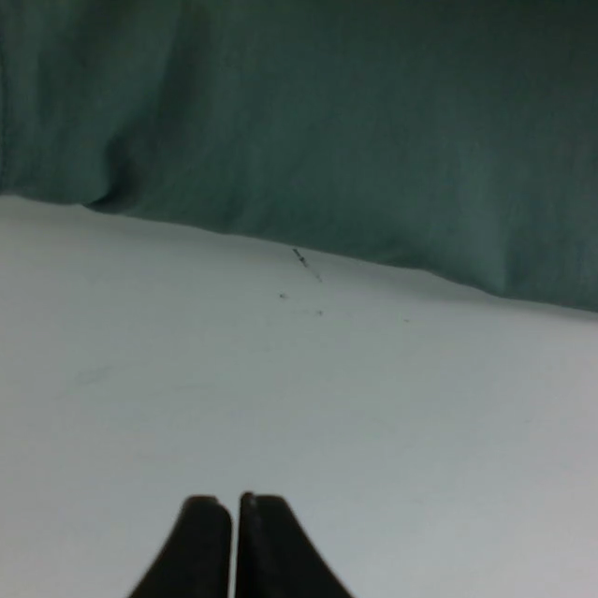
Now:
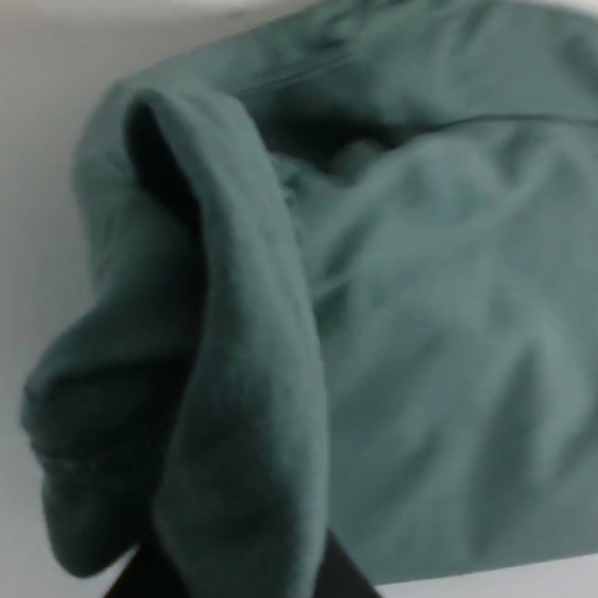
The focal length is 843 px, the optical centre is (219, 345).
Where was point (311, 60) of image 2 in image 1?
out of view
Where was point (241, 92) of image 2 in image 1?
out of view
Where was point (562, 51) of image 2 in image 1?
out of view
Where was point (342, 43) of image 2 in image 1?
out of view
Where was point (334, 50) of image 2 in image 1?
out of view
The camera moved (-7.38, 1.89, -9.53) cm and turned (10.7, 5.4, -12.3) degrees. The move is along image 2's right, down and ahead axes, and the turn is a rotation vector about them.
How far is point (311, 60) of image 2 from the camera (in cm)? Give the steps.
In image 1: out of view, so can't triangulate
Depth by eye ≈ 30.7 cm
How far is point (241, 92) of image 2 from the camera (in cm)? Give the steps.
In image 1: out of view, so can't triangulate
Depth by eye ≈ 30.2 cm
